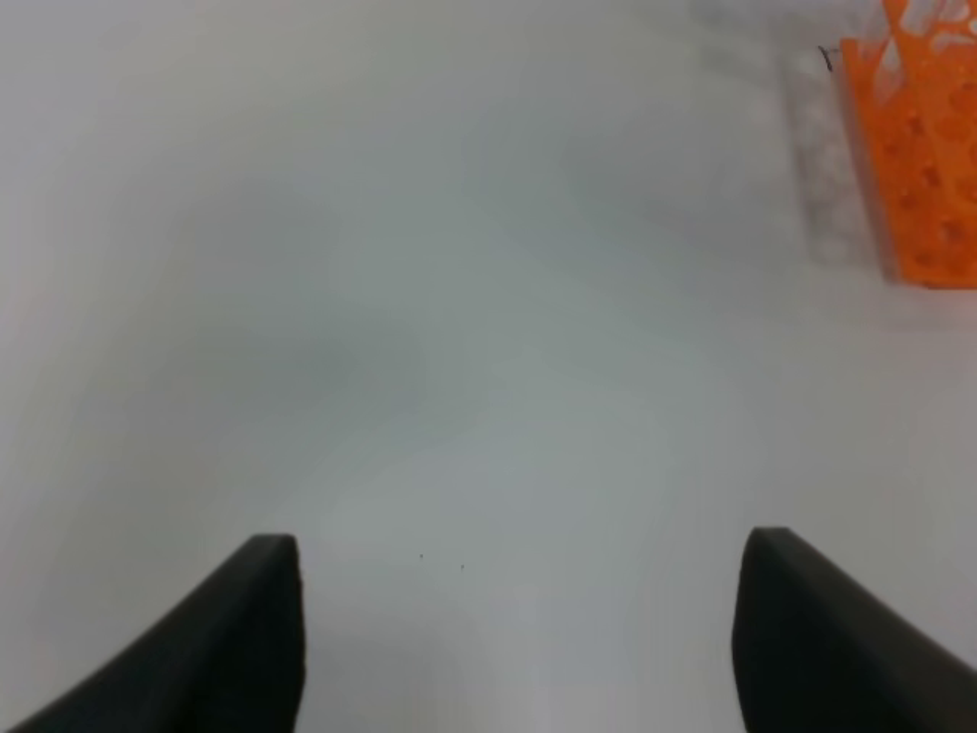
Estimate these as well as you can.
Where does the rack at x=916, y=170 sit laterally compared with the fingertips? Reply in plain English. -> In the left-right direction, the rack at x=916, y=170 is displaced from the claw by 203 mm right.
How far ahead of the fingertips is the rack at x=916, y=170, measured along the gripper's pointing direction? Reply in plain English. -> Counting only the direction the gripper points, the rack at x=916, y=170 is ahead of the jaw tips by 355 mm.
